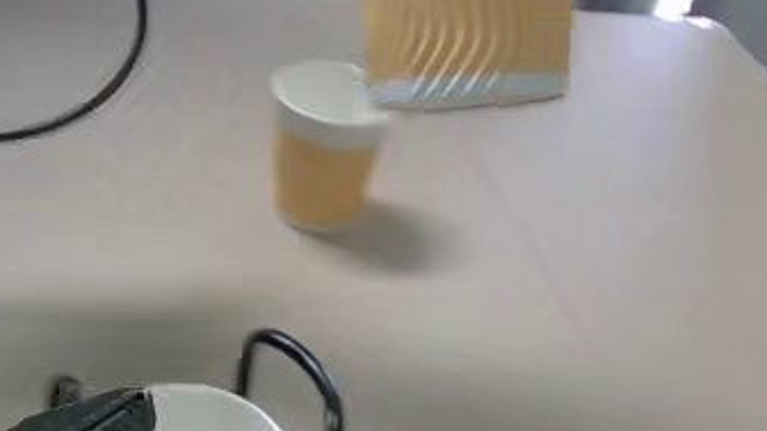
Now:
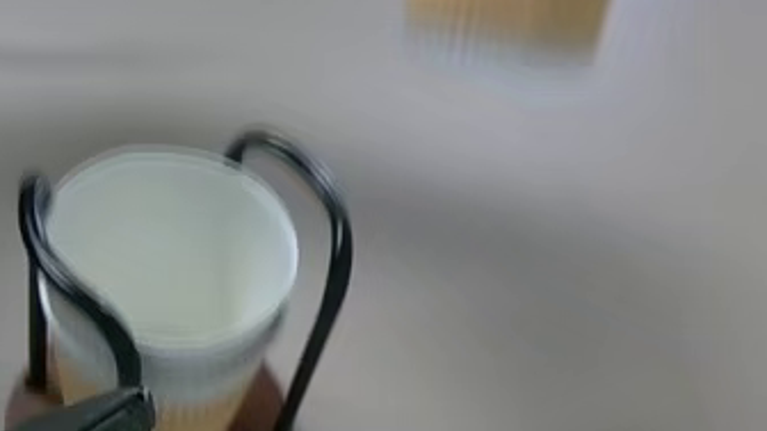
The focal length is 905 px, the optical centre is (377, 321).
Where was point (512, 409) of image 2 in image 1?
out of view
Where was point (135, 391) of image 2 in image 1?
on the gripper
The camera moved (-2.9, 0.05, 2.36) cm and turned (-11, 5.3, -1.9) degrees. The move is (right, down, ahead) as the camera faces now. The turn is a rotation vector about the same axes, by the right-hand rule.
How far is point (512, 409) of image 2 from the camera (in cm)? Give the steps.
Match in image 1: out of view, so can't triangulate
Depth ≈ 38.1 cm
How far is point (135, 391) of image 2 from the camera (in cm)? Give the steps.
Match in image 1: it moves with the camera, so can't triangulate
Depth ≈ 10.0 cm
